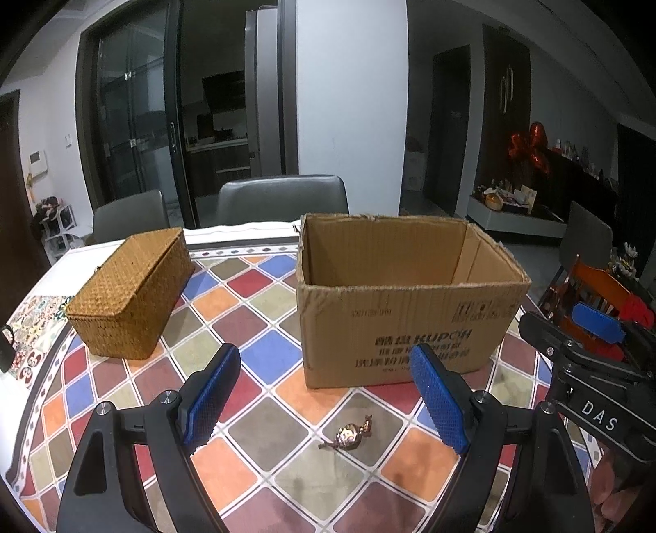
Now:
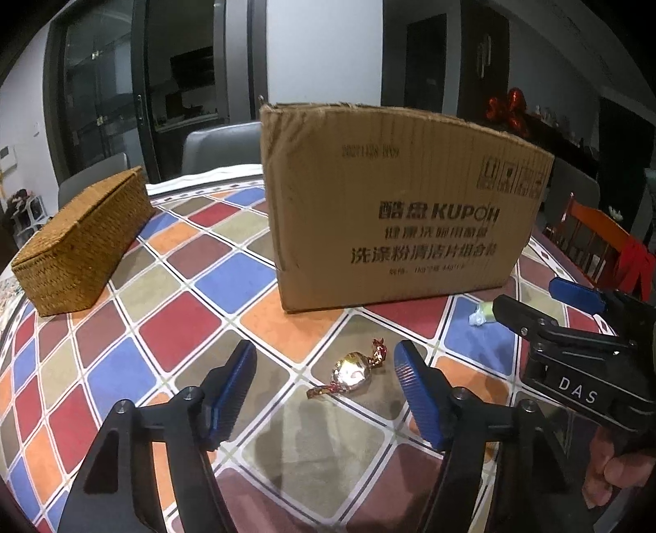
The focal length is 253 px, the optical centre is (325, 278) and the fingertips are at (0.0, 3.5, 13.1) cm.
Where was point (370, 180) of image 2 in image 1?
[370, 327]
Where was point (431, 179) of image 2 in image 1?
[414, 323]
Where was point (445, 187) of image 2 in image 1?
[425, 325]
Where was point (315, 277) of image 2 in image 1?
[330, 373]
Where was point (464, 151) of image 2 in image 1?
[442, 303]
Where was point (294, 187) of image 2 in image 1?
[318, 331]
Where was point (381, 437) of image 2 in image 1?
[362, 476]
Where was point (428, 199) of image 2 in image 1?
[412, 333]
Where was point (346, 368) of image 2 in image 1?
[345, 433]
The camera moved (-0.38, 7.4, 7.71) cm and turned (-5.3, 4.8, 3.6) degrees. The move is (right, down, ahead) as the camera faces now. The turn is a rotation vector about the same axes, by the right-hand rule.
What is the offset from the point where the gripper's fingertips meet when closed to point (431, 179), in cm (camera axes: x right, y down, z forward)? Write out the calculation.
Match in image 1: (414, 323)
Lens distortion: too large to triangulate
Depth by eye: about 13.3 cm
Right of the camera: about 6.3 cm
Down from the camera: about -5.9 cm
From the fingertips = (right, down, depth) - fingertips = (6.3, -5.9, 13.3) - (0.0, 3.5, 13.1) = (6.3, -9.4, 0.2) cm
Between the fingers? no
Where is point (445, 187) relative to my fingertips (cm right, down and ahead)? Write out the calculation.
Match in image 1: (425, 325)
Lens distortion: too large to triangulate
Depth by eye: about 13.8 cm
Right of the camera: about 7.5 cm
Down from the camera: about -5.7 cm
From the fingertips = (right, down, depth) - fingertips = (7.5, -5.7, 13.8) - (0.0, 3.5, 13.1) = (7.5, -9.2, 0.7) cm
Between the fingers? no
